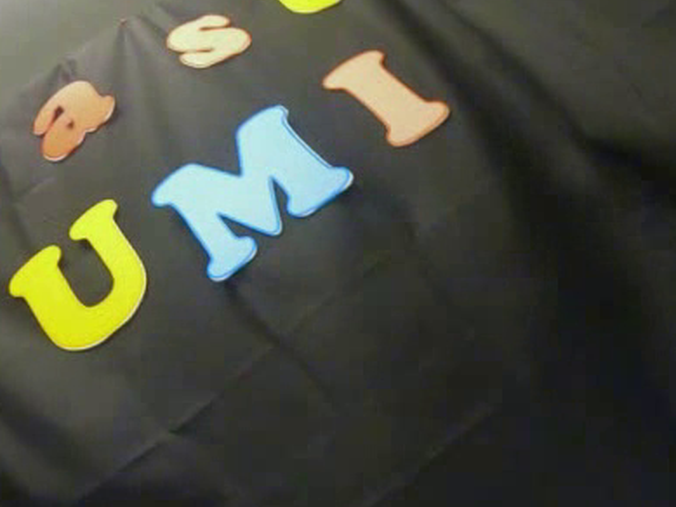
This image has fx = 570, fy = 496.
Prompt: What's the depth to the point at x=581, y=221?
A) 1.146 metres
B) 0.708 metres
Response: A

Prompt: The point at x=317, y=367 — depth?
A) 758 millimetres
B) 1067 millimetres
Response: B

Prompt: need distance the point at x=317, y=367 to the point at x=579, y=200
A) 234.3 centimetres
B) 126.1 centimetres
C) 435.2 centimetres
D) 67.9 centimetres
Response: D

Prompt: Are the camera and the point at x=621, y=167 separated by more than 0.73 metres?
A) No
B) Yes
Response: B

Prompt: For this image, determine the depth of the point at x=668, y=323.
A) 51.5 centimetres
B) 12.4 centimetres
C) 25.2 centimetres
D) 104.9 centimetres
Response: D

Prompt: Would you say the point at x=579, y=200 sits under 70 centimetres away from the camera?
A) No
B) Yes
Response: A

